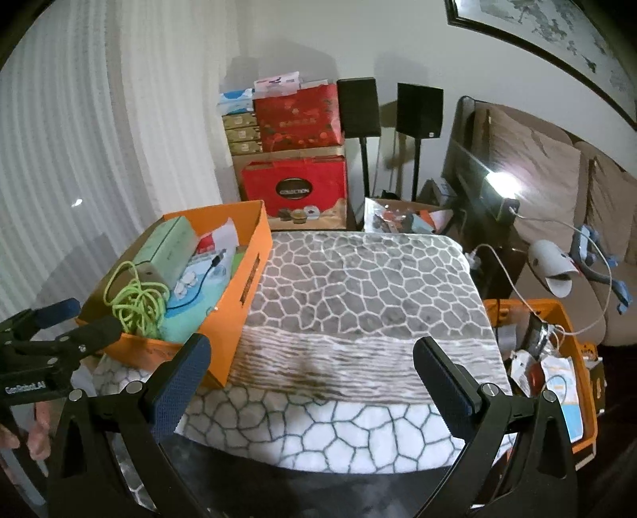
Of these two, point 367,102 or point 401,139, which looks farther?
point 401,139

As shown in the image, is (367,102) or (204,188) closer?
(204,188)

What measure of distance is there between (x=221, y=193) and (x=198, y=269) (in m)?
0.477

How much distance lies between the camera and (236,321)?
0.926ft

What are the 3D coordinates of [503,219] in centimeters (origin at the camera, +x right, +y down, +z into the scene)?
(49.5, -11.4, 48.3)

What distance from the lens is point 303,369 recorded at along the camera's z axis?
0.858 ft

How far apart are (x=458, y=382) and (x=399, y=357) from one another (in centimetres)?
21.0

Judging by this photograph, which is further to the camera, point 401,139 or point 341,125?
point 401,139

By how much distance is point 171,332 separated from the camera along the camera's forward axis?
0.297 m

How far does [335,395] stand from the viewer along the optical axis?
9.10 inches

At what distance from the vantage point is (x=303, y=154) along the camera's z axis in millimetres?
754

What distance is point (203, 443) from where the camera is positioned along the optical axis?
0.188 m

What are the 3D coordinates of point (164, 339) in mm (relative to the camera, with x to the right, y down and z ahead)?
(-210, 107, 289)

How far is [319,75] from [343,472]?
125.7cm

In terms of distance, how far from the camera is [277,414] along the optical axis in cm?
21.7

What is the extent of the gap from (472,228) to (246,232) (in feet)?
2.118

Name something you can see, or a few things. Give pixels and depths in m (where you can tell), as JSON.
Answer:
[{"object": "box", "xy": [239, 286], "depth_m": 0.280}, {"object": "cord", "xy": [137, 305]}, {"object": "orange crate", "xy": [585, 382]}]

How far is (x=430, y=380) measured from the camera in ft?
0.277
